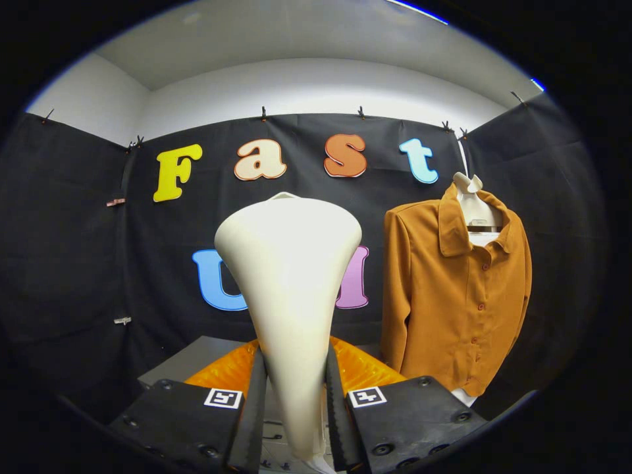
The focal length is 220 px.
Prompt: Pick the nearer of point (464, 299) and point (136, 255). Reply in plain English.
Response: I'd say point (464, 299).

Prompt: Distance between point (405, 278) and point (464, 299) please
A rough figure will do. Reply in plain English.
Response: That's roughly 16 cm.

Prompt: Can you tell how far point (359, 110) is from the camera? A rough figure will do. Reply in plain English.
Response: Looks like 97 cm.

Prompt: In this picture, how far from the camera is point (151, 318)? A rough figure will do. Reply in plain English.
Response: It's 80 cm away.

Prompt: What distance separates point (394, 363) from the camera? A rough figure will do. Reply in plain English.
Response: That's 34 cm.

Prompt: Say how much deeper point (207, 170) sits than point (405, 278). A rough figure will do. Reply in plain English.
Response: Around 51 cm, I think.

